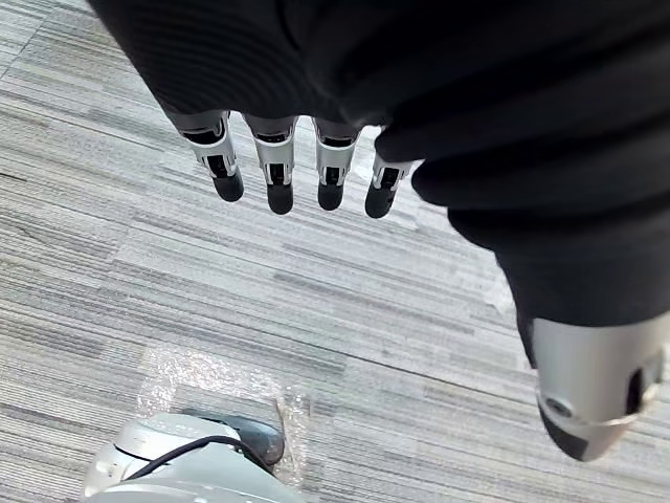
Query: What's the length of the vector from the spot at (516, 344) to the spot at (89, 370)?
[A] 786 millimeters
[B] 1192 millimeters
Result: [A] 786 millimeters
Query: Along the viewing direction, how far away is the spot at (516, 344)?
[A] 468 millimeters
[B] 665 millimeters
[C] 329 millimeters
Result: [B] 665 millimeters
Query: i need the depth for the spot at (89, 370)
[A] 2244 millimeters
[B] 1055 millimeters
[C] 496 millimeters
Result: [C] 496 millimeters
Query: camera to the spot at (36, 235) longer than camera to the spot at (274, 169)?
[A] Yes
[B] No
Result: [A] Yes
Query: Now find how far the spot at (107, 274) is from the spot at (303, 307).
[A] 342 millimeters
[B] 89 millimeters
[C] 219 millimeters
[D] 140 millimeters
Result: [A] 342 millimeters
